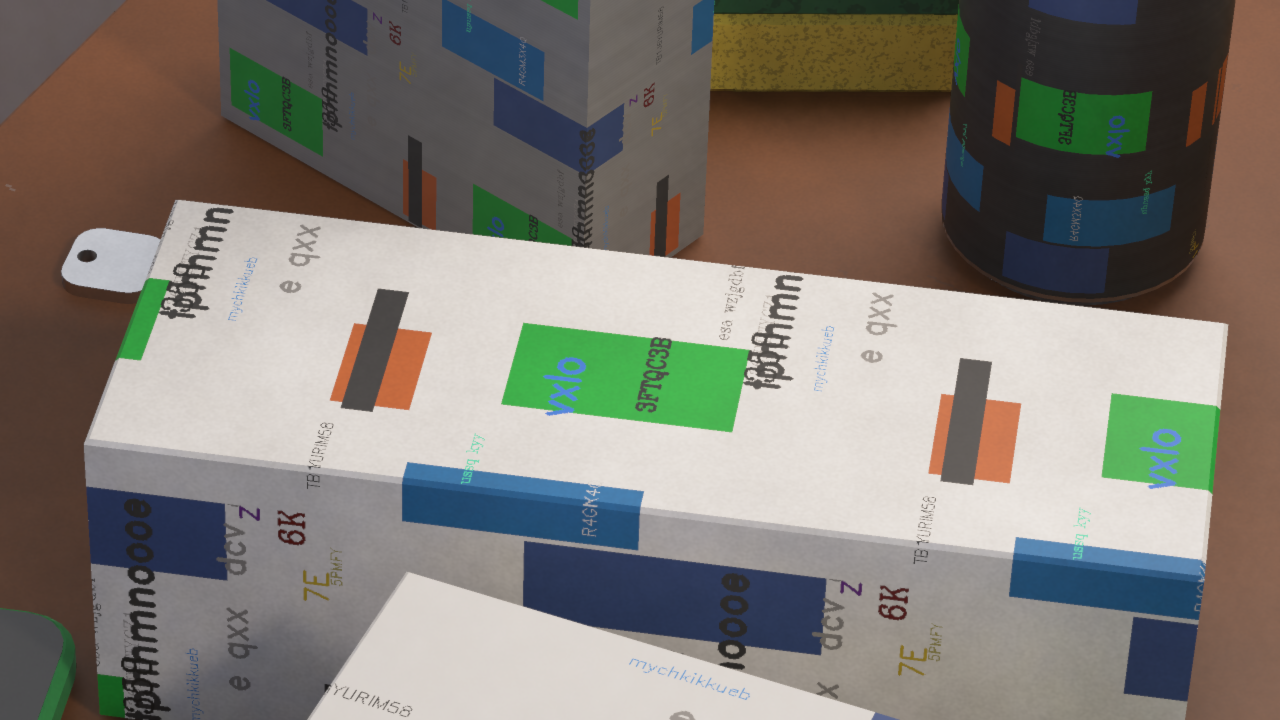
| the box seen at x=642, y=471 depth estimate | 81.2 cm. |
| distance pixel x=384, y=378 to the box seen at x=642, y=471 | 5.0 cm. |
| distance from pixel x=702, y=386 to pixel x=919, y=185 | 16.4 cm. |
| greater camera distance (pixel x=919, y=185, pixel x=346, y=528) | Pixel x=919, y=185. |
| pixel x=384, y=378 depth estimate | 82.8 cm. |
